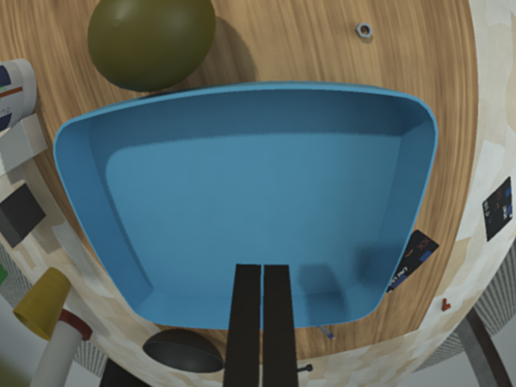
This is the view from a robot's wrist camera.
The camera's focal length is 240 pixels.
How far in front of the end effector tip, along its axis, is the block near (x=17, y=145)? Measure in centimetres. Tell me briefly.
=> Around 6.2 centimetres forward.
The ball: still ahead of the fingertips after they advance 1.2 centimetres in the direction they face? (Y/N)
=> Y
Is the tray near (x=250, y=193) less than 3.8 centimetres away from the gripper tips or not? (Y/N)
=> N
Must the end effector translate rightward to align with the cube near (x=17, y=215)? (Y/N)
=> N
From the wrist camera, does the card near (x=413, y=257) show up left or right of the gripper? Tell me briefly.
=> Right!
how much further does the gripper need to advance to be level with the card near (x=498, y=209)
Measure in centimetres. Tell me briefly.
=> It's 8.8 centimetres.
